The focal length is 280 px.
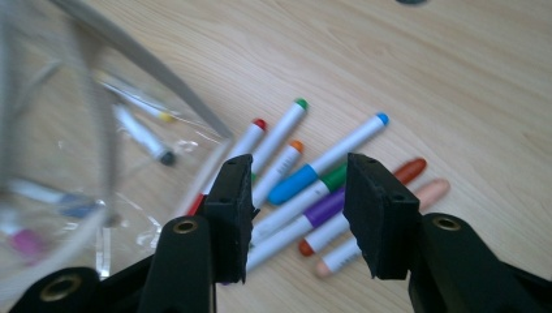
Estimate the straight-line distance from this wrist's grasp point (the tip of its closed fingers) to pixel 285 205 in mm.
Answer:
137

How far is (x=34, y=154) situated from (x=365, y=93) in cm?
35.0

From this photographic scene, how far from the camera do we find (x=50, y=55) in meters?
0.341

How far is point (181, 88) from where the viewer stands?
194 mm

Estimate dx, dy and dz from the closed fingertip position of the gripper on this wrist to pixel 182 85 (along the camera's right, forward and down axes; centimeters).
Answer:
(-7.2, 8.0, -5.5)

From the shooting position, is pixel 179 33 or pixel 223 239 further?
pixel 179 33

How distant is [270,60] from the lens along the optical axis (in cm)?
31.1

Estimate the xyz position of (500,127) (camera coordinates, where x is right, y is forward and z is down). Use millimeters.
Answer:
(212, 265, -27)

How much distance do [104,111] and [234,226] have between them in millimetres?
296

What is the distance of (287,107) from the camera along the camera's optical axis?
0.290 meters

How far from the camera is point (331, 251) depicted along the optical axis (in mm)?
242

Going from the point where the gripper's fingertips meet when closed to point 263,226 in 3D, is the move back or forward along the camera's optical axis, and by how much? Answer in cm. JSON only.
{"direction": "forward", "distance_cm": 12.8}

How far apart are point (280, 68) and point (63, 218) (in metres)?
0.262

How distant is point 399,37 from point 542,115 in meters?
0.154

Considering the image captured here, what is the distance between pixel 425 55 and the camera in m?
0.298

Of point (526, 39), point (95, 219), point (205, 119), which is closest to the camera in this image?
point (205, 119)

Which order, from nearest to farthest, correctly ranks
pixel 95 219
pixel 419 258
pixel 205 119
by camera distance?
pixel 419 258 → pixel 205 119 → pixel 95 219

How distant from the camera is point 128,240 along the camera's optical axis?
0.257 meters

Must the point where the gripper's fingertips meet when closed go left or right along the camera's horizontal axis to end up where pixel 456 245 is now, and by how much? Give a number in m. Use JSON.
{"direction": "right", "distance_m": 0.030}

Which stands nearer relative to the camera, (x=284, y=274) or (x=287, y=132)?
(x=284, y=274)

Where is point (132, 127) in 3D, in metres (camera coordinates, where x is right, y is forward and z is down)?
(-0.142, 0.279, -0.029)

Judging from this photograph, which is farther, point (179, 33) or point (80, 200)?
point (179, 33)

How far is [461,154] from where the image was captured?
0.850 ft

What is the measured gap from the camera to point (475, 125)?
0.876 ft

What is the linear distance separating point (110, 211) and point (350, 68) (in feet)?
0.919

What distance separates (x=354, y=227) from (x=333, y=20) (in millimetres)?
294

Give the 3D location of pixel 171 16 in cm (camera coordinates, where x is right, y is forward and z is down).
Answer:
(-12.8, 34.4, -17.1)
